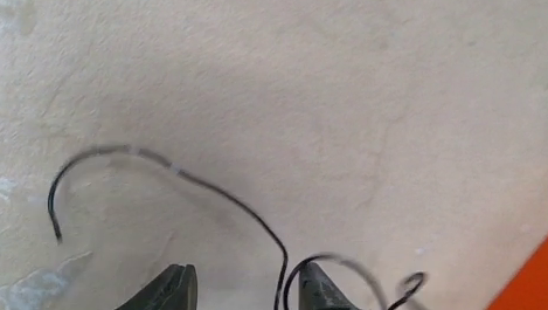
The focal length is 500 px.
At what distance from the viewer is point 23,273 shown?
0.148m

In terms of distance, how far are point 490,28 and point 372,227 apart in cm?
10.2

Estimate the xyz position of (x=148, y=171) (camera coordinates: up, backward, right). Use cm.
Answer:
(-0.5, -16.2, -4.0)

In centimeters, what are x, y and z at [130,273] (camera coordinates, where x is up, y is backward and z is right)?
(-3.8, -16.1, -4.7)

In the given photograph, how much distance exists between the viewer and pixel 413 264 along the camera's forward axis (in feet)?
0.686

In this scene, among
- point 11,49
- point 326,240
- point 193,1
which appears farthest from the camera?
point 326,240

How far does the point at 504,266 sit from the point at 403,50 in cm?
11.3

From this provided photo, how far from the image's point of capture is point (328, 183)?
0.624 ft

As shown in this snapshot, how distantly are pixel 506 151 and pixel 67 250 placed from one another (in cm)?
18.8

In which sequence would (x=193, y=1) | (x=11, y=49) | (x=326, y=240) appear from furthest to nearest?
1. (x=326, y=240)
2. (x=193, y=1)
3. (x=11, y=49)

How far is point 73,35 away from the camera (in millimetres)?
151

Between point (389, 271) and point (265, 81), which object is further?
point (389, 271)

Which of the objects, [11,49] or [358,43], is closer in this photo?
[11,49]

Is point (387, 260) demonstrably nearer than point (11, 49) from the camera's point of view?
No

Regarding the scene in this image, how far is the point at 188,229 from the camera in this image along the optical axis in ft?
0.552

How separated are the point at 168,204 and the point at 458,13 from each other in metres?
0.142

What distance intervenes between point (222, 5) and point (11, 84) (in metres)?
0.070

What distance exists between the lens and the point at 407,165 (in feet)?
0.673

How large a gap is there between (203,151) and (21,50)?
6.2 cm

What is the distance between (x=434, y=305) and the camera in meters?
0.215

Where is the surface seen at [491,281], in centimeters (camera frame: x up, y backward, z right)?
(-5.8, -22.9, 10.1)

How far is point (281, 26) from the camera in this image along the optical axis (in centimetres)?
18.0

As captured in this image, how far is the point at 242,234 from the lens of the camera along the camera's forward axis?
0.579 ft
